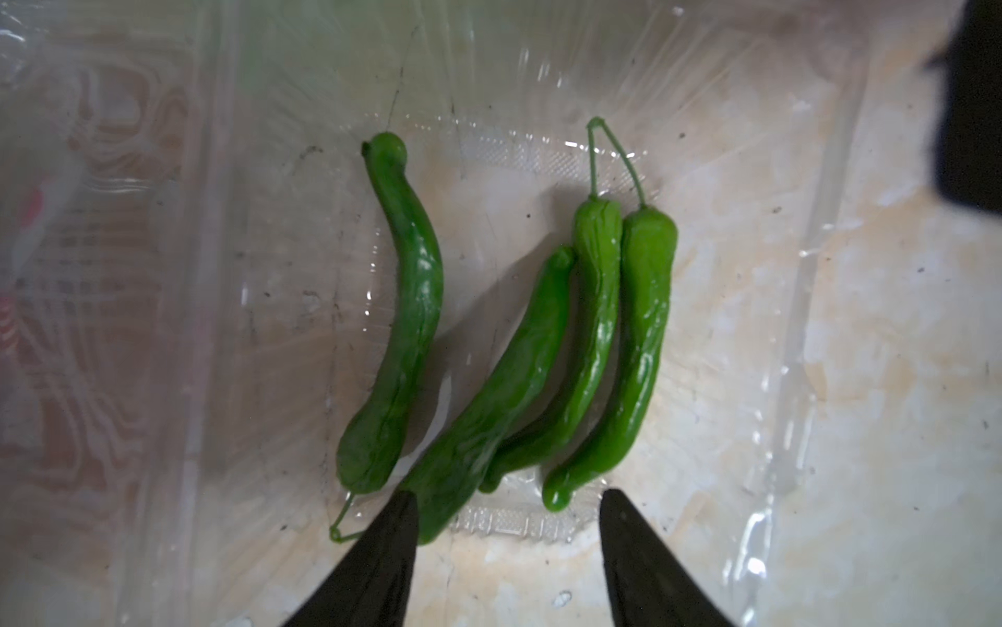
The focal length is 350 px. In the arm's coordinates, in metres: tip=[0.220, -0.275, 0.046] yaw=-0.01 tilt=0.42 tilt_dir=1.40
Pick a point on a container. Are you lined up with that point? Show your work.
Container: pixel (725, 88)
Where the gripper would land: (498, 461)
Error right in the picture ≈ 0.083 m
Error up in the picture ≈ 0.124 m
Picture right, in the arm's axes = (cos(yaw), sin(yaw)) = (cos(-0.01), sin(-0.01)) = (1.000, -0.010)
Picture up, in the arm's axes = (-sin(yaw), cos(yaw)) = (0.010, 1.000)
Move = error right × picture right + error up × picture up = 0.083 × (1.000, -0.010) + 0.124 × (0.010, 1.000) = (0.084, 0.123) m
Goal = tip + move = (0.220, -0.275) + (0.084, 0.123) = (0.304, -0.152) m
Distance to move = √(0.084² + 0.123²) = 0.149 m
Lined up (within 0.02 m)? 0.149 ≥ 0.02, so no
